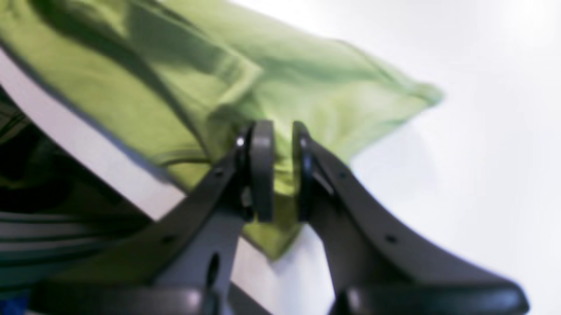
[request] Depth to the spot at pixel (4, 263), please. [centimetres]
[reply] 18cm
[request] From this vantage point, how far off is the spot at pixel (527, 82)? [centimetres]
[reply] 18cm
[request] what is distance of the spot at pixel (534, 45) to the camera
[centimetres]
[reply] 18cm
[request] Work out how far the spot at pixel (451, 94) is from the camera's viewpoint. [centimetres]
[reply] 18cm
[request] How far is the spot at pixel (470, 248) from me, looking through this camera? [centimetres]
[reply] 16cm
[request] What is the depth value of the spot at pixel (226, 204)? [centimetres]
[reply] 8cm
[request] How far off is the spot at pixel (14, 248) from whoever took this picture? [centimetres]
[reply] 19cm
